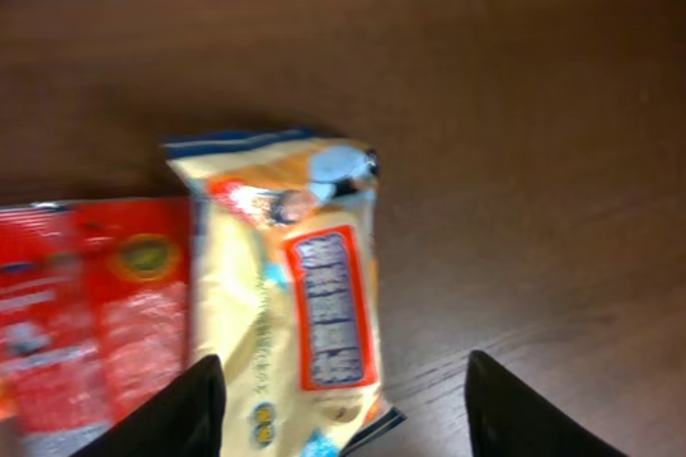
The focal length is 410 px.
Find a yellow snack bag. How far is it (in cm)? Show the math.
Location: (283, 184)
Opposite edges: (194, 305), (377, 281)
Apparent span = √((377 − 194)² + (305 − 281)²) = 185 px
Actual span ≈ 9.7 cm
Distance = focal length × actual span ÷ apparent span = 410 × 9.7 ÷ 185 = 21.5 cm
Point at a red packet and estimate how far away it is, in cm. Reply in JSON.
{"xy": [134, 230], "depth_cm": 21.4}
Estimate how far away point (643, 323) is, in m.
0.37
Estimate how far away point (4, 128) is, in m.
0.23
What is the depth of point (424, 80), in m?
0.31
